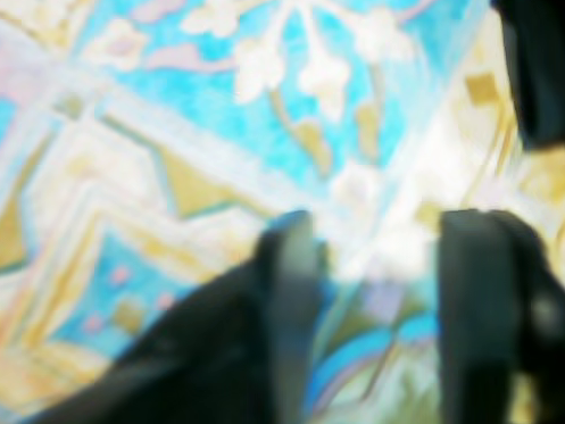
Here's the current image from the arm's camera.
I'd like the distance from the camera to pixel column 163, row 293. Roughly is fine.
157 mm
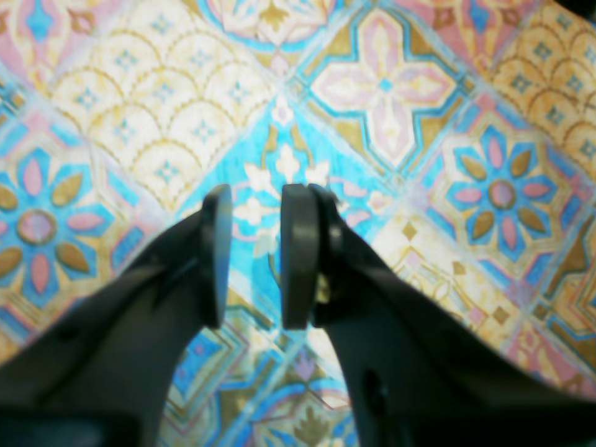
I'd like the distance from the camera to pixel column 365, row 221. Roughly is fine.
184 mm
